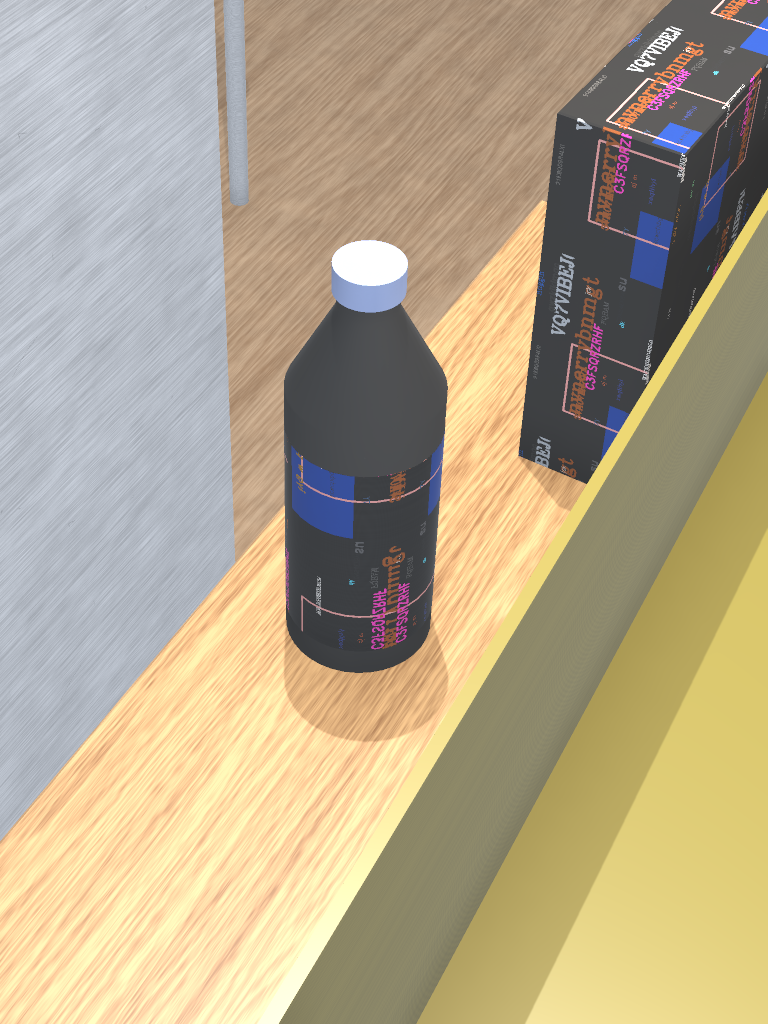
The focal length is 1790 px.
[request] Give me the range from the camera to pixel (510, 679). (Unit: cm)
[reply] 63.7 cm
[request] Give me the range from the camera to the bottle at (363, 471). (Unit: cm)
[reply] 73.5 cm
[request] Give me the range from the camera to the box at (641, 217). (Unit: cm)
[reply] 79.9 cm
